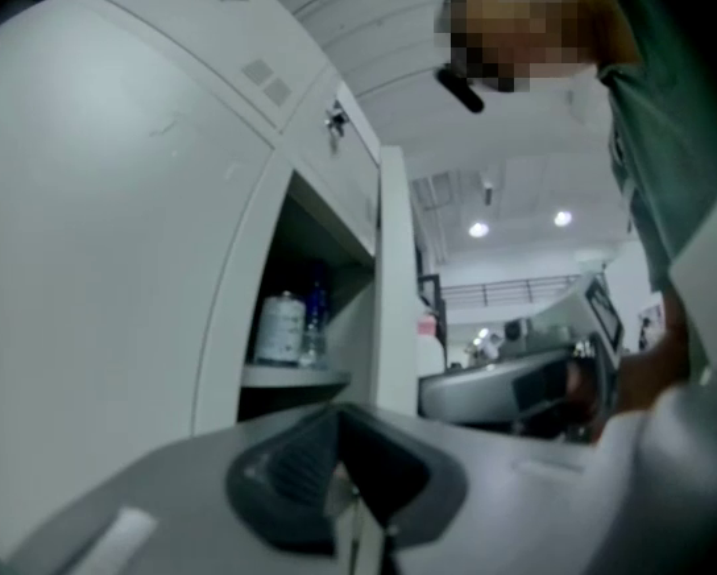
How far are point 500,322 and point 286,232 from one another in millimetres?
7132

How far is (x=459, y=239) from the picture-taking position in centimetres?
611.1

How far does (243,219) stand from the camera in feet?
0.44

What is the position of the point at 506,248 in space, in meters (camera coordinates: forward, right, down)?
(6.036, 5.076, -1.410)

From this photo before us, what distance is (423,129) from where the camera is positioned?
54.68 inches

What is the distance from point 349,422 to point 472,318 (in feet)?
23.26

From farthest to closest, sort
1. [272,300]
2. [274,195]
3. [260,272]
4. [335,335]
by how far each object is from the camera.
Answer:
[335,335]
[272,300]
[274,195]
[260,272]

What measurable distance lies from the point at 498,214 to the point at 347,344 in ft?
21.19

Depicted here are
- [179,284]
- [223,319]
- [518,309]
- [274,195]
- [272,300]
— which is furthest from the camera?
[518,309]

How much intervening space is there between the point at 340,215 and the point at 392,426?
26.0 centimetres

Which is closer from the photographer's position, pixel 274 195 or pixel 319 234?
pixel 274 195

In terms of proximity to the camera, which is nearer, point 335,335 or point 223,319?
point 223,319

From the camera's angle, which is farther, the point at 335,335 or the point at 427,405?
the point at 335,335

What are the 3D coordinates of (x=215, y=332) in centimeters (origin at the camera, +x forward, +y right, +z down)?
(10.4, -9.0, 2.7)

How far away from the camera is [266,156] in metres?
0.16

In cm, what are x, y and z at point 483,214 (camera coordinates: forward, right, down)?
(504.4, 348.9, -208.9)

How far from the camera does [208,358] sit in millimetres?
97

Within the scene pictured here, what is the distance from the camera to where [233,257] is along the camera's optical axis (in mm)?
124

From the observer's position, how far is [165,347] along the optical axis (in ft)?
0.25

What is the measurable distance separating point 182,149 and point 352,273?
356 mm

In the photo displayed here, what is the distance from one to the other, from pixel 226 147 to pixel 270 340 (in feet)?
0.77

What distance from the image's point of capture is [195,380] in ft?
0.28

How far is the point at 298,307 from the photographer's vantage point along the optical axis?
0.30 meters
